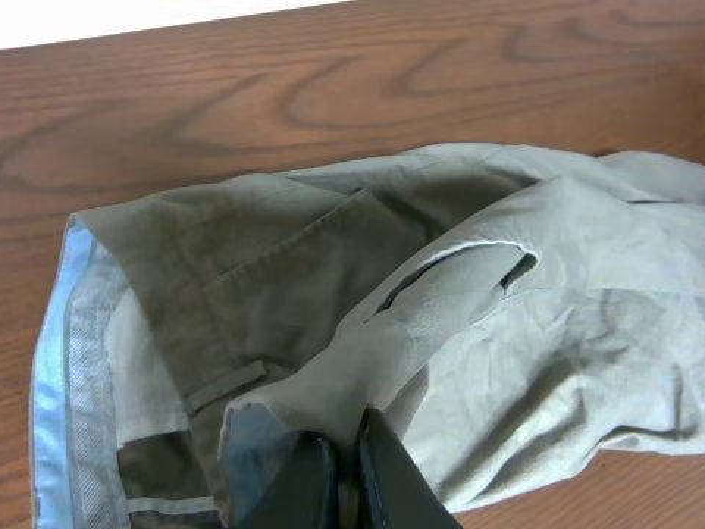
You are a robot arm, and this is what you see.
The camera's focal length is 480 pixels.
depth order the spot at pixel (75,328) vs the spot at pixel (560,77) - farther: spot at pixel (560,77)
more distant of the spot at pixel (560,437) / the spot at pixel (348,112): spot at pixel (348,112)
the spot at pixel (75,313) z-depth (cm): 28
camera depth of the spot at pixel (244,294) (cm): 30
the spot at pixel (514,447) z-depth (cm): 30
the spot at pixel (514,447) → the spot at pixel (75,328) length (cm): 28
